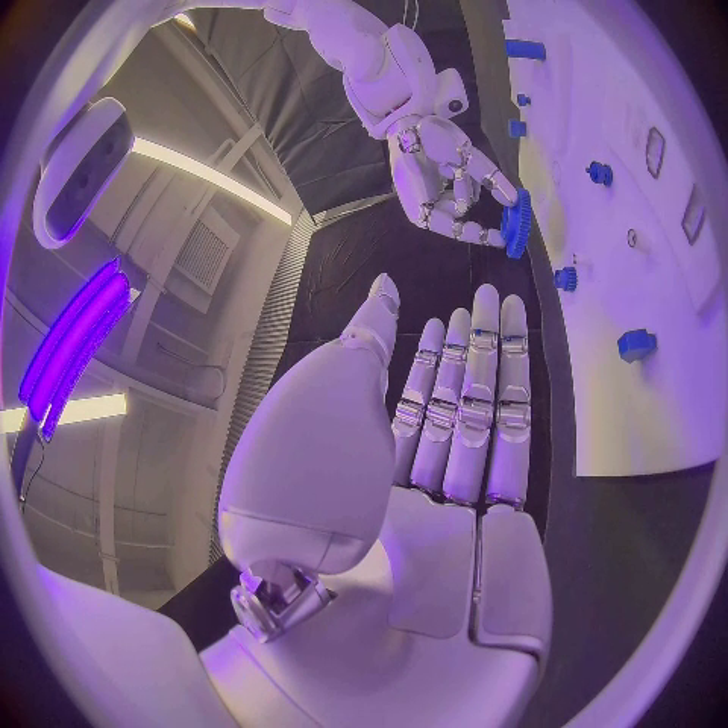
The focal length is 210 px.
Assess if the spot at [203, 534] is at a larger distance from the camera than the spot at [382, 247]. Yes.
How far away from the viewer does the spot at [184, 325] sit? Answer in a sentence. I'd estimate 1.52 metres.
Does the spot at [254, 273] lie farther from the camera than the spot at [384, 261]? Yes.
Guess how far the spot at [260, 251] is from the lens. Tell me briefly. Depth: 1.94 metres.
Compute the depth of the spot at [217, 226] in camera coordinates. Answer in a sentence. Its depth is about 1.66 metres.
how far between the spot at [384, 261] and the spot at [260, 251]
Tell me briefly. Straight line: 1.66 metres.
